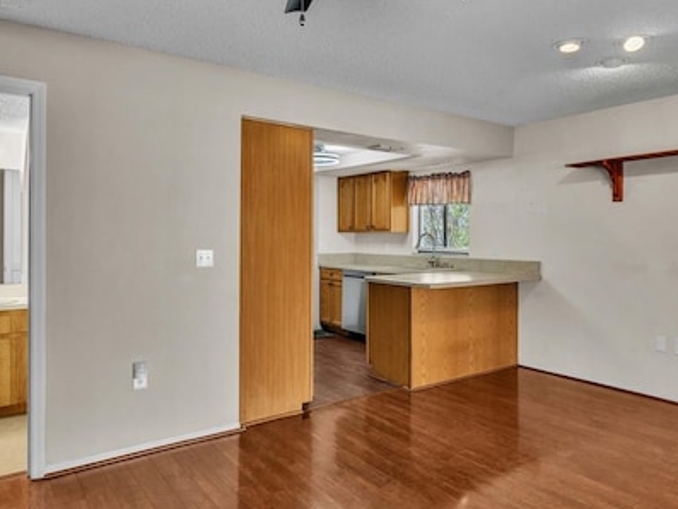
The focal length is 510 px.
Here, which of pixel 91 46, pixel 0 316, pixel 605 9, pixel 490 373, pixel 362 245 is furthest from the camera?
pixel 362 245

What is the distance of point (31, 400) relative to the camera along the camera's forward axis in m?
2.78

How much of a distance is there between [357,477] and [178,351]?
1332mm

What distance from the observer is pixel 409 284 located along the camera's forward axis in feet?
14.0

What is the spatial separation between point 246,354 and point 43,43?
221 centimetres

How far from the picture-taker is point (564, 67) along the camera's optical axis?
10.9ft

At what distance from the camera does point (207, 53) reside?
3.15 meters

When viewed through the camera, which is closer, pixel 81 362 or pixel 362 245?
pixel 81 362

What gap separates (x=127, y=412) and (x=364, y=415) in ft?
5.27

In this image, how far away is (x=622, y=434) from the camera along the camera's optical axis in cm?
339

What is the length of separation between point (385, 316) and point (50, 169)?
293 cm

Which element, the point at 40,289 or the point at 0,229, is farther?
the point at 0,229

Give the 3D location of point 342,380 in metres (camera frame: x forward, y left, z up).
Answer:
(4.67, -0.03, -1.14)

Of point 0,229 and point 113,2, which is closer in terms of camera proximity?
point 113,2

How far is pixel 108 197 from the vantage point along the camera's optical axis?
9.75ft

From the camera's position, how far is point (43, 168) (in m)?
2.78

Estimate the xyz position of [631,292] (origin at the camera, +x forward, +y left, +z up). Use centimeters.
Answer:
(428, -246, -32)

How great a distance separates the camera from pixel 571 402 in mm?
4053

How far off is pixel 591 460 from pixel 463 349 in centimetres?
182

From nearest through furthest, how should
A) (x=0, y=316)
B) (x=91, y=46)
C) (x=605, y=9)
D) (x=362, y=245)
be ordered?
1. (x=605, y=9)
2. (x=91, y=46)
3. (x=0, y=316)
4. (x=362, y=245)

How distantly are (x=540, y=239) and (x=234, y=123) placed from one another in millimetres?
3152

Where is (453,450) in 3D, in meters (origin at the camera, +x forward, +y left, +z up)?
(3.13, -0.70, -1.19)

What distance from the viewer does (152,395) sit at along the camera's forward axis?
3144 millimetres
